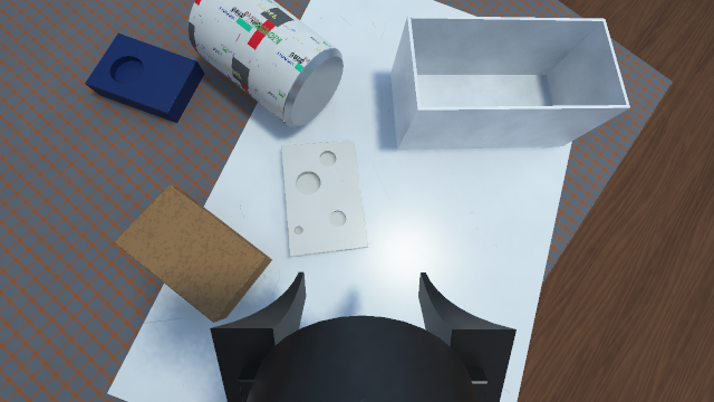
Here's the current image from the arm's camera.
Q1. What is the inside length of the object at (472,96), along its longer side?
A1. 16.1 cm.

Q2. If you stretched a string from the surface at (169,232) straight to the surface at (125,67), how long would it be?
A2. 16.7 cm.

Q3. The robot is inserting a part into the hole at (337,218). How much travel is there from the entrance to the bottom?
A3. 0.5 cm.

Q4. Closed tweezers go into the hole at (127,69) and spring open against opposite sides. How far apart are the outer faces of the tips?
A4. 2.8 cm.

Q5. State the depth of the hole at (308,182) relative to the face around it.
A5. 0.7 cm.

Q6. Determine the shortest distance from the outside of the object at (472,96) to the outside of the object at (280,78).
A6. 4.9 cm.

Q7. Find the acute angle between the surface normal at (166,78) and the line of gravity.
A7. 0 degrees.

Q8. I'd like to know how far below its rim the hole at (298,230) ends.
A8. 0.5 cm.

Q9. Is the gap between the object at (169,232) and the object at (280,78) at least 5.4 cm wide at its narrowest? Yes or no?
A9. Yes.

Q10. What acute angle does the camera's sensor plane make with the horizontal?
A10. 14 degrees.

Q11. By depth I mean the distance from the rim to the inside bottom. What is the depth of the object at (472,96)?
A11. 7.1 cm.

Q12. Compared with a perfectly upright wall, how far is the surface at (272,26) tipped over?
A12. 85 degrees.

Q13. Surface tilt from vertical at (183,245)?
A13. 90 degrees.

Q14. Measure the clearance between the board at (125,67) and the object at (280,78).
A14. 0.9 cm.

